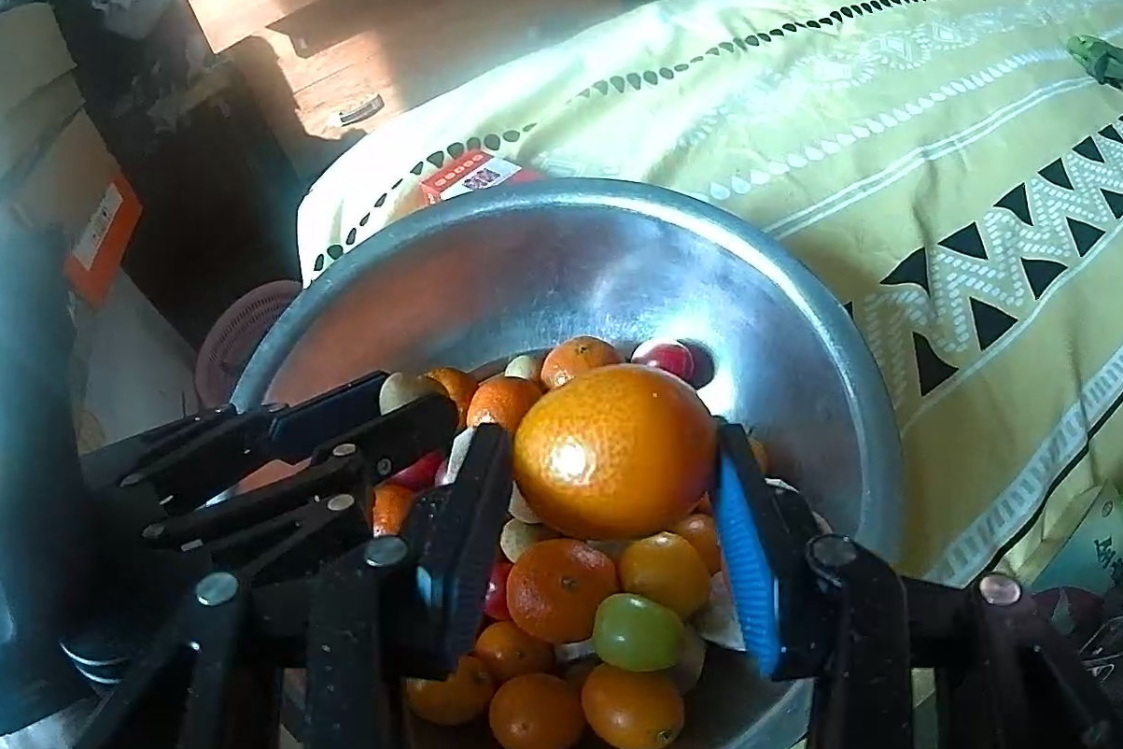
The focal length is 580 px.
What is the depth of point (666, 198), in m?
0.274
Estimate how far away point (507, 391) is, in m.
0.262
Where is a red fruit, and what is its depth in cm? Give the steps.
Position in the image: (648, 349)
Edges: (639, 345), (694, 366)
Apparent span = √((694 − 639)² + (366 − 345)²) = 59 px
Actual span ≈ 3.0 cm
Distance = focal length × actual span / apparent span = 580 × 3.0 / 59 = 29.5 cm
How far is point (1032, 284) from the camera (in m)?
0.309
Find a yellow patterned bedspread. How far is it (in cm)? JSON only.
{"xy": [1031, 240], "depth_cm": 33.1}
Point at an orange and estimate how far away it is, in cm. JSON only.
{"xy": [611, 455], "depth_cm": 10.2}
